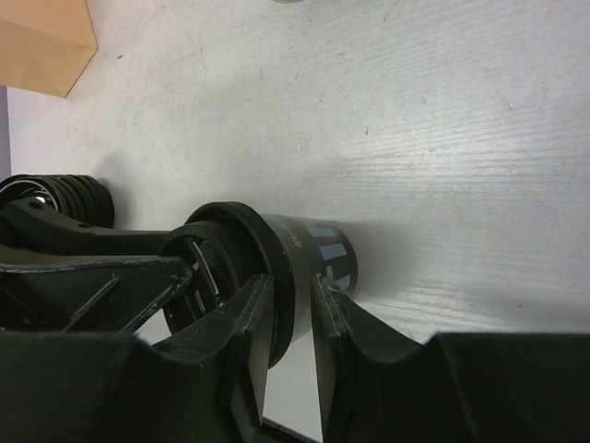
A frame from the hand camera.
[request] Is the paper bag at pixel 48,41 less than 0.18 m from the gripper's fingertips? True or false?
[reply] False
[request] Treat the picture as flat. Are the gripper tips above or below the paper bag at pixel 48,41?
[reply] Below
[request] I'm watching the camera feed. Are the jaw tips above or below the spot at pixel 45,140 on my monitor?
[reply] Below
